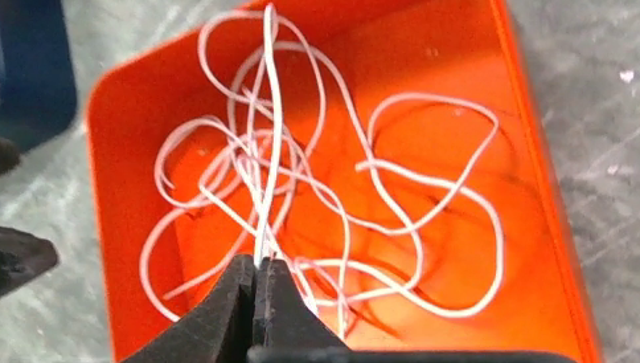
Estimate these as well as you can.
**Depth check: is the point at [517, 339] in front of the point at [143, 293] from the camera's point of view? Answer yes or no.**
Yes.

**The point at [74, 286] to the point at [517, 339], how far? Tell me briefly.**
The 3D distance between the point at [74, 286] and the point at [517, 339] comes to 24.7 cm.

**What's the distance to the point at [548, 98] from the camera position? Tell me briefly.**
The distance between the lens and the point at [548, 98] is 23.3 cm.

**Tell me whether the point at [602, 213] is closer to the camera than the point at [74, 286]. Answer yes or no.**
Yes.

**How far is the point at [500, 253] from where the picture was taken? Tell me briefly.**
The depth of the point at [500, 253] is 22.5 cm.

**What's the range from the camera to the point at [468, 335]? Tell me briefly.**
The point at [468, 335] is at a depth of 23.4 cm.

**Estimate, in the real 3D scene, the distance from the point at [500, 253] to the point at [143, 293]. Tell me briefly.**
Measured point to point, the point at [500, 253] and the point at [143, 293] are 15.8 cm apart.

